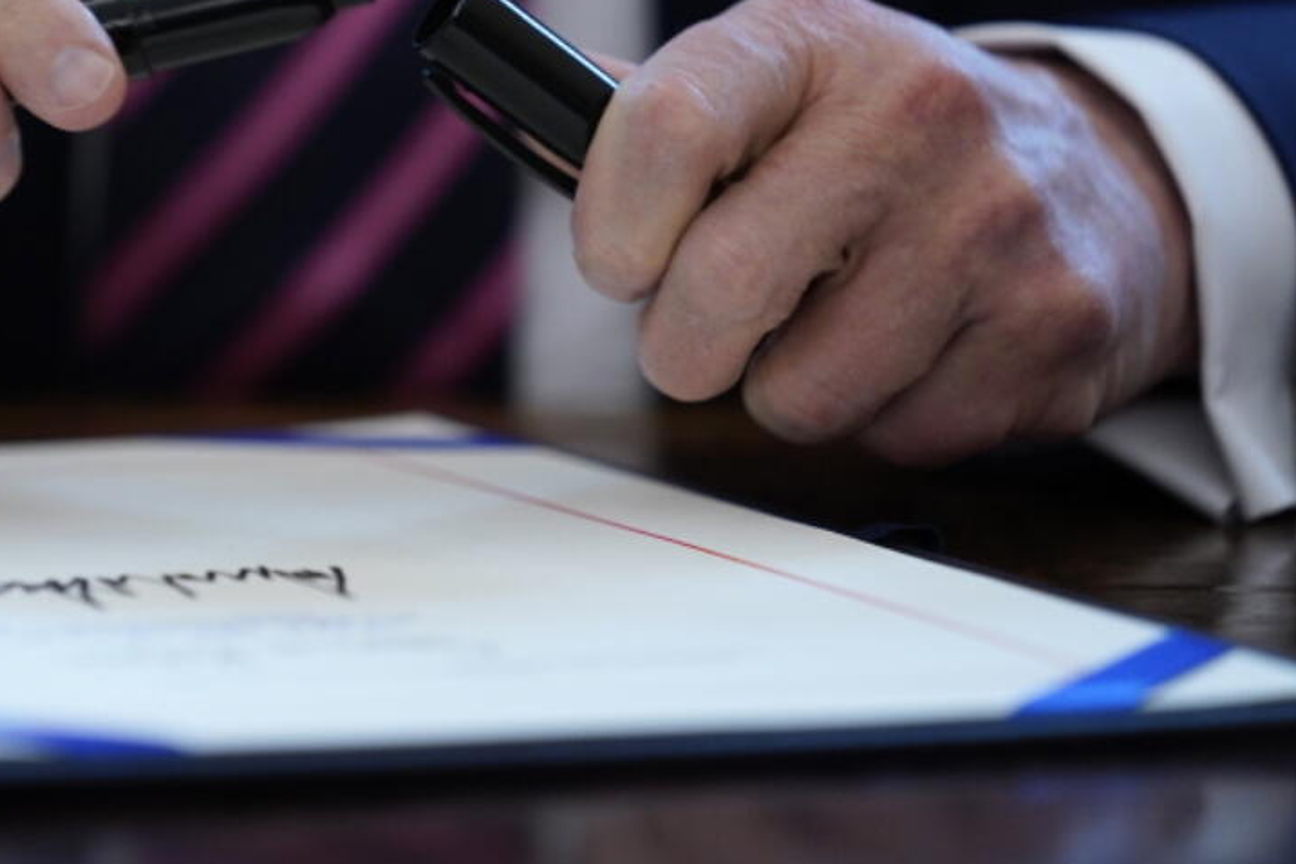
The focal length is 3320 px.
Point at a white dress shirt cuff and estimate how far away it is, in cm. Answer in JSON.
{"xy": [1230, 277], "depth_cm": 57.8}
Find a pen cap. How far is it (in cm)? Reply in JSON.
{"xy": [512, 75], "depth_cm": 50.9}
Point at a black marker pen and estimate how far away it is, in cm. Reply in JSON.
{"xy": [187, 24], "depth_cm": 53.0}
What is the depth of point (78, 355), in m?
0.739
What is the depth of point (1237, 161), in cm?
58.8
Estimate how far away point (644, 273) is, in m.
0.512
